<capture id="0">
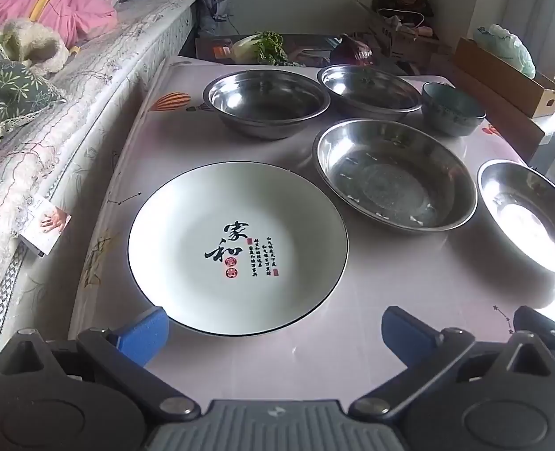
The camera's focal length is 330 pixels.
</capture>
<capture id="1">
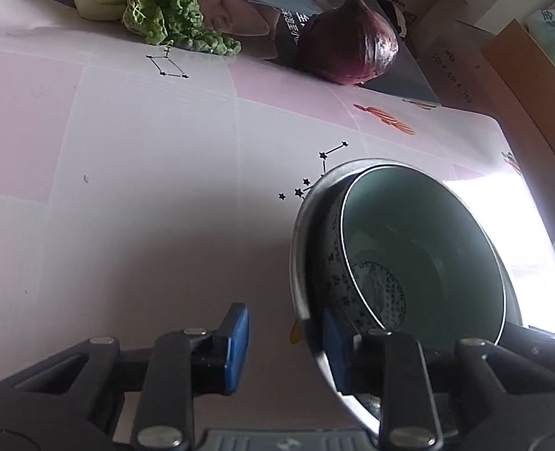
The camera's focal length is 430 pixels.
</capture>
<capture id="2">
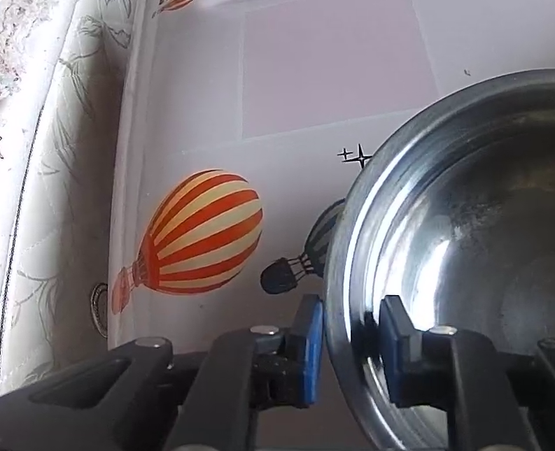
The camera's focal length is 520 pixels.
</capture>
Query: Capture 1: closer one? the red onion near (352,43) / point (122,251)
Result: point (122,251)
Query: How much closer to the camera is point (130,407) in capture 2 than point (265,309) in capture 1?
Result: 142 mm
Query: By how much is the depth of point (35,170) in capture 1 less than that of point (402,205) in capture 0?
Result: 160 mm
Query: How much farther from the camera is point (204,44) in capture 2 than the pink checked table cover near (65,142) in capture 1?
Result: 102 mm
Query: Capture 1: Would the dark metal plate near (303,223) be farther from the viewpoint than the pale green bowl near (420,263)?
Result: no
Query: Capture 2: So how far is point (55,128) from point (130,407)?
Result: around 347 mm
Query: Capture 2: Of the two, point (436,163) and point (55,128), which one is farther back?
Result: point (55,128)
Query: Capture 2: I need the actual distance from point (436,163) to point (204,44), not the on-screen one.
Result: around 202 mm
